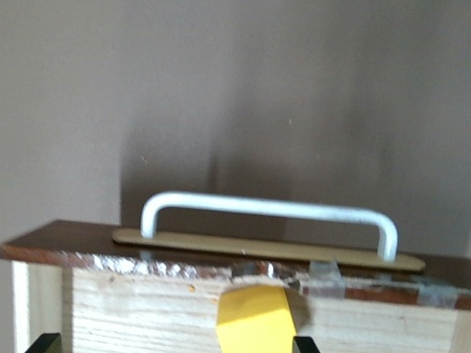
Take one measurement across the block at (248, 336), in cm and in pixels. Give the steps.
Physical size ≈ 5.0 cm
Edge pixels: (220, 343), (294, 327)
Size in the image = sqrt((294 - 220)^2 + (343 - 327)^2) = 76 px
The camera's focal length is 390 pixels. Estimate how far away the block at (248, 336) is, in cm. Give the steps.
Distance = focal length * physical size / size in the image = 390 * 5.0 / 76 = 25.7 cm
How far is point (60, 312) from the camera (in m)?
0.310
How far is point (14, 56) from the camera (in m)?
0.394
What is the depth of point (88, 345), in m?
0.323
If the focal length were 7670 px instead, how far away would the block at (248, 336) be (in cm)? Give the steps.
Distance = focal length * physical size / size in the image = 7670 * 5.0 / 76 = 504.6 cm
